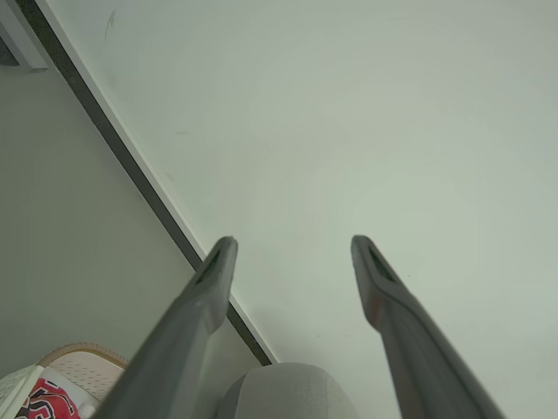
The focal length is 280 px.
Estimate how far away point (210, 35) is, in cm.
58.8
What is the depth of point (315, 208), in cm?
75.2
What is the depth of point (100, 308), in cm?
55.4
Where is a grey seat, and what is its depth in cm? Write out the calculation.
Location: (285, 390)
Endpoints: (228, 391), (343, 391)
Apparent span = 343 - 228 = 115 px
Actual span ~ 29.9 cm
Depth = focal length * actual span / apparent span = 280 * 29.9 / 115 = 72.8 cm
